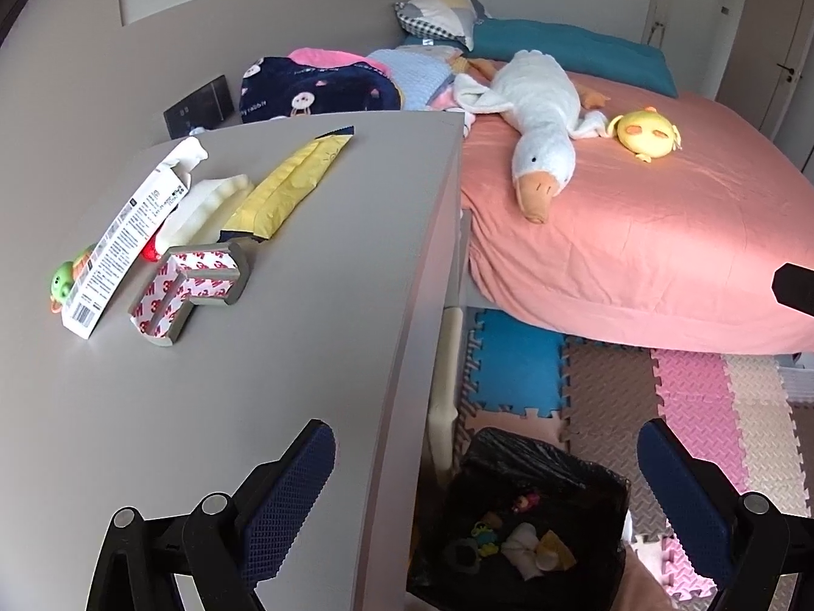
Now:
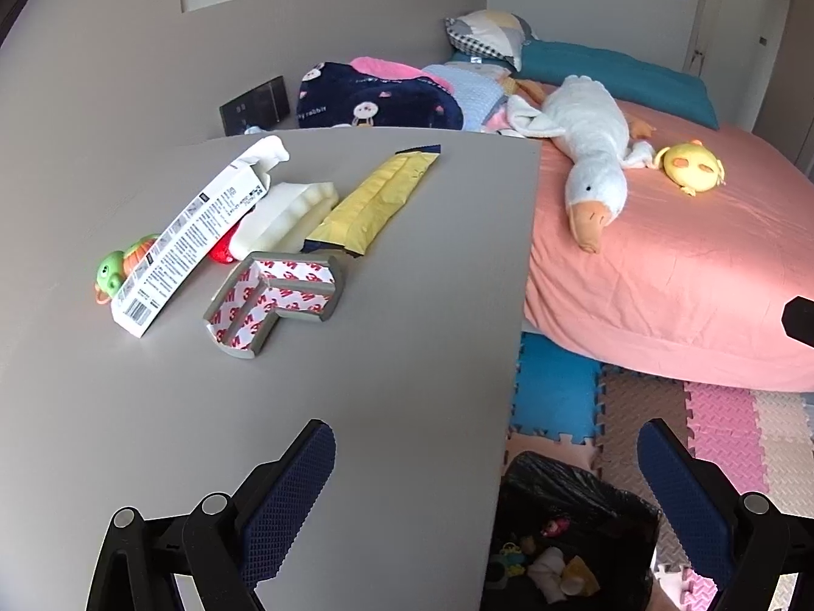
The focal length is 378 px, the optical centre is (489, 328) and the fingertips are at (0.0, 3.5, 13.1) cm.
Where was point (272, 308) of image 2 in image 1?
[187, 297]
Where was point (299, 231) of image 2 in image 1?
[215, 223]
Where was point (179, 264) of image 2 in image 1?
[114, 266]
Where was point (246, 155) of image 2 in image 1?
[169, 158]
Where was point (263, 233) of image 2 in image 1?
[180, 228]
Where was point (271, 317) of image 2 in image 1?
[186, 305]
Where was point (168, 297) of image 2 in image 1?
[108, 299]
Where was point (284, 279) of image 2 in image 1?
[197, 269]
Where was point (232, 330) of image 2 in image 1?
[154, 321]
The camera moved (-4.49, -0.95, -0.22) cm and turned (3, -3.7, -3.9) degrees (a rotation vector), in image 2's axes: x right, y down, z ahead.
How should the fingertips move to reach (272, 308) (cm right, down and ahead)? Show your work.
Same point in image 1: (187, 297)
Lens distortion: too large to triangulate
Estimated depth ~ 18.0 cm
Right of the camera ~ -11.7 cm
Down from the camera ~ -1.1 cm
Offset = (right, down, depth) - fingertips = (-11.7, -1.1, 18.0) - (0.0, 3.5, 13.1) = (-11.7, -4.6, 4.9) cm
Would closing now pinch that exact spot? no
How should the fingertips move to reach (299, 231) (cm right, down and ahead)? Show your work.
Same point in image 1: (215, 223)
Lens distortion: too large to triangulate
Estimated depth ~ 21.5 cm
Right of the camera ~ -12.2 cm
Down from the camera ~ -6.3 cm
Offset = (right, down, depth) - fingertips = (-12.2, -6.3, 21.5) - (0.0, 3.5, 13.1) = (-12.2, -9.8, 8.4) cm
Would closing now pinch that exact spot? no
